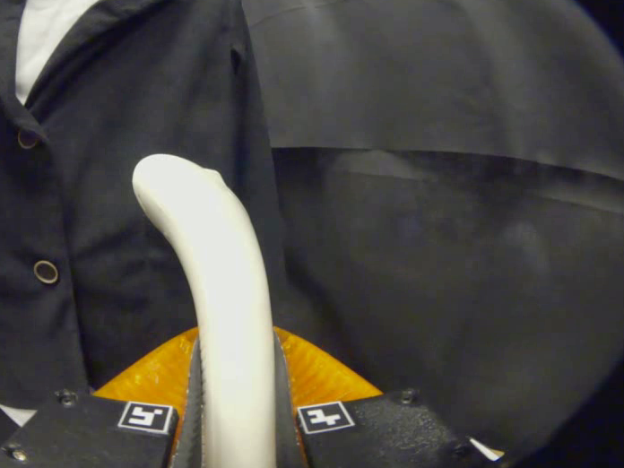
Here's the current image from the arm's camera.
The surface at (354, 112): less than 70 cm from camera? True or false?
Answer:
true
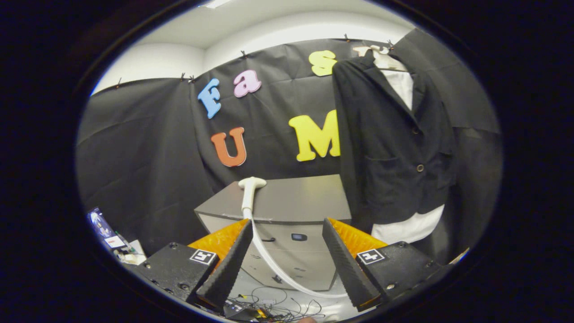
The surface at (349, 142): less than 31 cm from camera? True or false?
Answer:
false
